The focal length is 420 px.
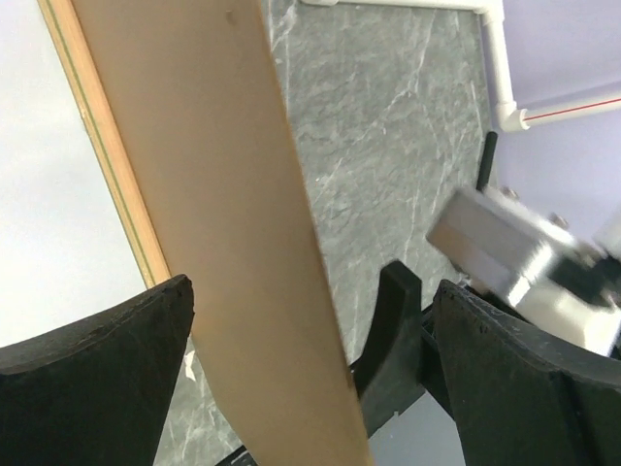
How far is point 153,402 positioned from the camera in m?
0.116

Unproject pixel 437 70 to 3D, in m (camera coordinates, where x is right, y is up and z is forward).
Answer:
(0.187, 0.240, 0.610)

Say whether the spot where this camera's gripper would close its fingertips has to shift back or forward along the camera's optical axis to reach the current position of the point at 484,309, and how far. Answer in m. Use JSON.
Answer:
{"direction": "back", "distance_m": 0.041}

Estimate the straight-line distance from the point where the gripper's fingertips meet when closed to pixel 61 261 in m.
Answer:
0.288

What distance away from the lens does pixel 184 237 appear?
1.080 ft

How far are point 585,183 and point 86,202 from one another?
2.306 feet

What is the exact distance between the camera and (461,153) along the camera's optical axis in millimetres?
664

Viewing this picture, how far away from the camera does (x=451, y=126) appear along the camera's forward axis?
2.112 feet

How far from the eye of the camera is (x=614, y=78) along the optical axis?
0.575 meters

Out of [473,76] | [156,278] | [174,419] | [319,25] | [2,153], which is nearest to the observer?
[2,153]

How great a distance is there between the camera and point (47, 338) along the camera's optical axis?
92 millimetres

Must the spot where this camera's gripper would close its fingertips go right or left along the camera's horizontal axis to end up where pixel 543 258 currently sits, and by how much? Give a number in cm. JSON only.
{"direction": "right", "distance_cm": 6.7}

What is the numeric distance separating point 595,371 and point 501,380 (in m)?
0.024

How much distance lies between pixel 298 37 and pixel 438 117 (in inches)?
10.28

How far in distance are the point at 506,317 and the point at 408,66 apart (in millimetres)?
541

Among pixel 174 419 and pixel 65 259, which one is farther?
pixel 174 419

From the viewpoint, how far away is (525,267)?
120 mm

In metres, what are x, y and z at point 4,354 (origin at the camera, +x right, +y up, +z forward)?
(-0.059, -0.024, 0.083)

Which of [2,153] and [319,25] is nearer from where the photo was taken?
[2,153]

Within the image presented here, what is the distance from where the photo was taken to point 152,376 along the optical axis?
116 millimetres

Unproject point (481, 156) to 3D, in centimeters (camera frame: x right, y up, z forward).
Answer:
(29.2, 13.0, 69.9)

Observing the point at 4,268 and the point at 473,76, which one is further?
the point at 473,76

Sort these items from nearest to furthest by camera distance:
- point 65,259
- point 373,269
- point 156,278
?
point 65,259 → point 156,278 → point 373,269

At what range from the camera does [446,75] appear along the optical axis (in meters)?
0.623

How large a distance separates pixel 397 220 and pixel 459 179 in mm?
159

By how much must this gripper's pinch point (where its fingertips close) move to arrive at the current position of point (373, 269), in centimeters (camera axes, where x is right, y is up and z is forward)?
(8.5, -3.1, 42.0)

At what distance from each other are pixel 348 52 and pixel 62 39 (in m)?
0.305
